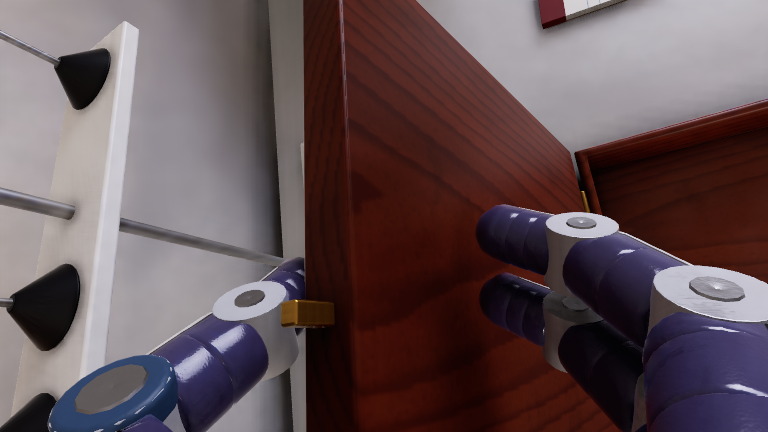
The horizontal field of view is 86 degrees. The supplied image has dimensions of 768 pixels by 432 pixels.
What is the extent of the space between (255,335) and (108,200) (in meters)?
0.161

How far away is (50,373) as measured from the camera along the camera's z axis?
187mm

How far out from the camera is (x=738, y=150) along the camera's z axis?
29.8 centimetres

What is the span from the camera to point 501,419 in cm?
13.5

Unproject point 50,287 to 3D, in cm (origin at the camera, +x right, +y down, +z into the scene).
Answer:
(-15.4, 3.3, 19.0)

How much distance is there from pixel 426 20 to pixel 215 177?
0.385m

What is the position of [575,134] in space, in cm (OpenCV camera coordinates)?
(17.1, -7.3, 36.8)

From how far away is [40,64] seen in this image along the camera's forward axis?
358 millimetres

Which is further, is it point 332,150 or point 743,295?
point 332,150

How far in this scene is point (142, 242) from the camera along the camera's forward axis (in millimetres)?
387

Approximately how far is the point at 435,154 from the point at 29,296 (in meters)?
0.192

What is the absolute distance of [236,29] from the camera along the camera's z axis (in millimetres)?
624

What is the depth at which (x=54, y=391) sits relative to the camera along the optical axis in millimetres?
182

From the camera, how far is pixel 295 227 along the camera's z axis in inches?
20.03

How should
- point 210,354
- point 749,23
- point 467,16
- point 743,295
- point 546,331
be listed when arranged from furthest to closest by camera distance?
point 467,16, point 749,23, point 546,331, point 210,354, point 743,295

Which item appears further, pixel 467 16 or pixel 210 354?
pixel 467 16

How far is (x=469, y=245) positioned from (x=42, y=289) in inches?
7.61

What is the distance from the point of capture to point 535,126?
267mm

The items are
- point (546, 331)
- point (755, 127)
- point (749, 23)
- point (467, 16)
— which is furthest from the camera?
point (467, 16)

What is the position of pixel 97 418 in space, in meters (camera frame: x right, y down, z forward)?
(-0.049, 0.034, 0.070)

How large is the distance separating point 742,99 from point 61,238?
462mm

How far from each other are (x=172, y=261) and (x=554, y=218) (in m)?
0.398

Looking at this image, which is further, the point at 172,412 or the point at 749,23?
the point at 749,23
